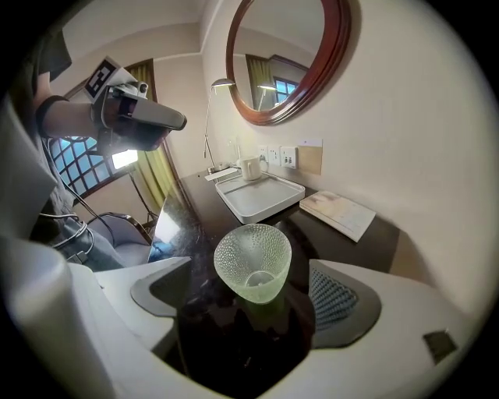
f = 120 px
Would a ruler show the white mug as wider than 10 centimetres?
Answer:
No.
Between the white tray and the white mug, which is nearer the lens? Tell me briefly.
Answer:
Closer: the white tray
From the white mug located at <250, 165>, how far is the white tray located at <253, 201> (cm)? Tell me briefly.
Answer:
That's roughly 17.6 centimetres.
